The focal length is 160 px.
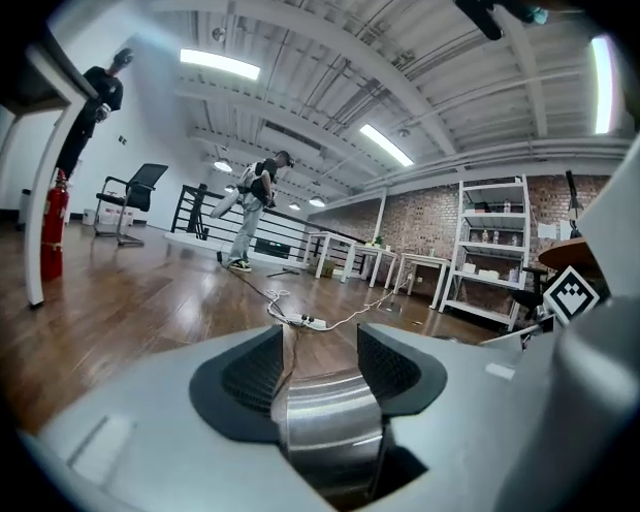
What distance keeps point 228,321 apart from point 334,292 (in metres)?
1.30

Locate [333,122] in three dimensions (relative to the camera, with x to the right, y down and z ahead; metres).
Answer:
(0.280, -2.660, 2.499)

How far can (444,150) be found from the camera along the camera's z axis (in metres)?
1.94

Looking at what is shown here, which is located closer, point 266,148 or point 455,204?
point 455,204

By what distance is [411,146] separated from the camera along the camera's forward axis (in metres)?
2.50

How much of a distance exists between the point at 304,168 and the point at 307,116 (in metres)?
2.11

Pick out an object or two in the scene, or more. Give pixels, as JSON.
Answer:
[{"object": "steel wall", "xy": [327, 423]}]

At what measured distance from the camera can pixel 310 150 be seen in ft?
10.21

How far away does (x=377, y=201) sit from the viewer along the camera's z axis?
424.3 cm

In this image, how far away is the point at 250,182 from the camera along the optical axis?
1.53 m

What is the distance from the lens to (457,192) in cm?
228.3

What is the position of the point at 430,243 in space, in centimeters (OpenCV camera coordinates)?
(219.2, -24.1, 269.4)

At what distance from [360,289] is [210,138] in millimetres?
5221

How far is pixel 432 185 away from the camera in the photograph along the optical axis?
110.10 inches

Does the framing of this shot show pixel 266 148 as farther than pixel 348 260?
Yes

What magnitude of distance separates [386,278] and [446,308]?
1.60m

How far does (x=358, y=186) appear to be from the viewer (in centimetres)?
503.0

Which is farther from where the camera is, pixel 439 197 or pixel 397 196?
pixel 397 196
